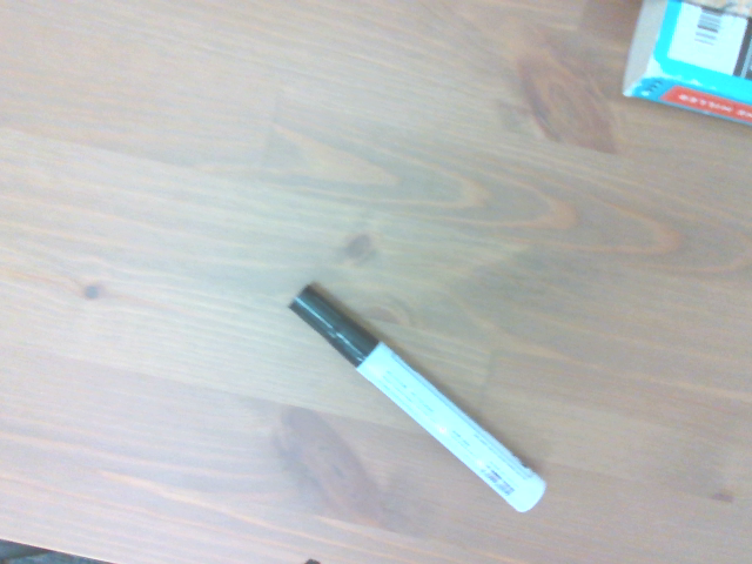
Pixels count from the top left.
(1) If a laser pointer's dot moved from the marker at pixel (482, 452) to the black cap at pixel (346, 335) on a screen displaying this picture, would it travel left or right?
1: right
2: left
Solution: 2
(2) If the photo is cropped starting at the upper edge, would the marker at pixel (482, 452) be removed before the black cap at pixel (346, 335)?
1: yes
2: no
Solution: 2
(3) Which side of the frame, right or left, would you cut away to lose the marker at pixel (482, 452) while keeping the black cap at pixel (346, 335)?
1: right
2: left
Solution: 1
